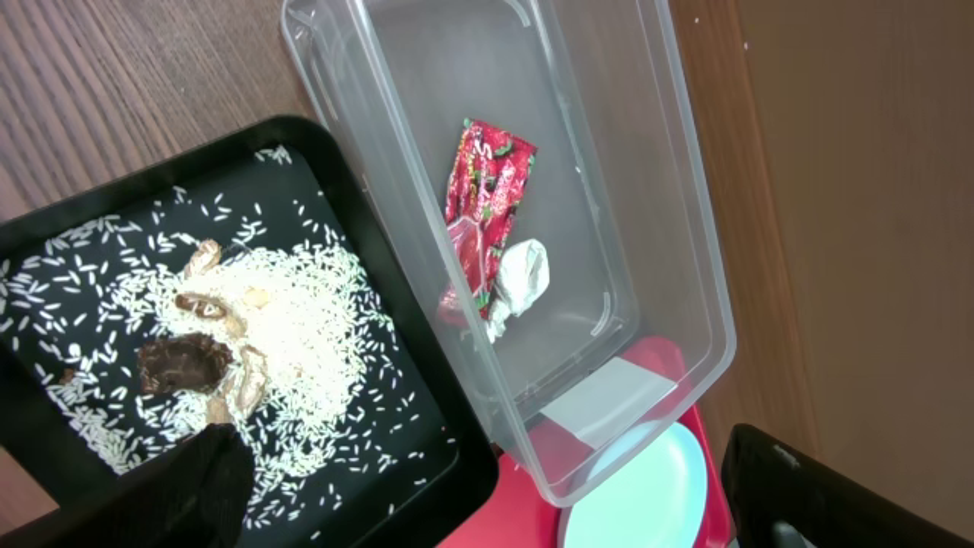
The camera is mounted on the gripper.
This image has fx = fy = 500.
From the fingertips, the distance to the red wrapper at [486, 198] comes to 9.8 inches.
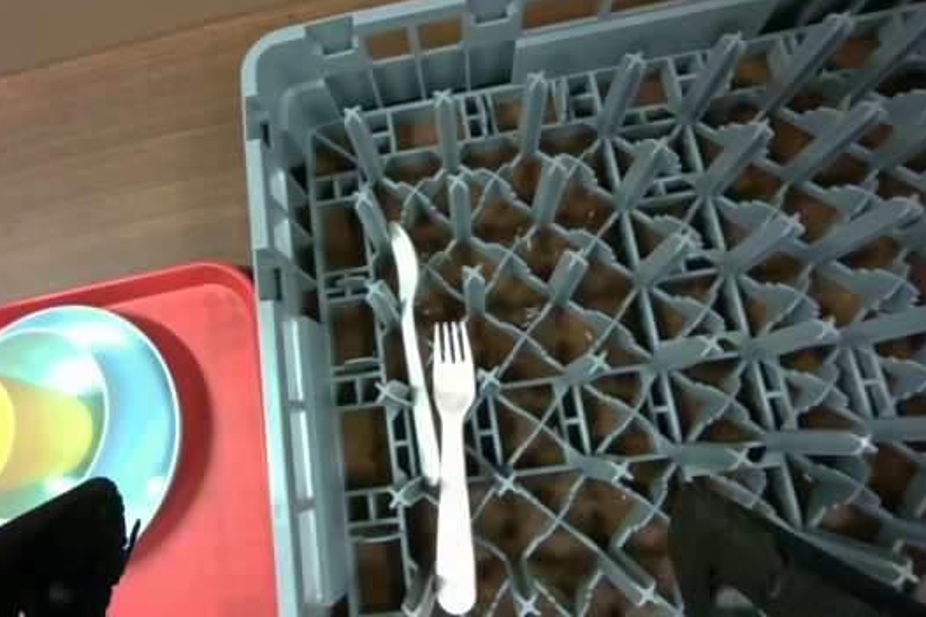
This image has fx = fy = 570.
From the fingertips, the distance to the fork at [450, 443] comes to 9.4 inches.
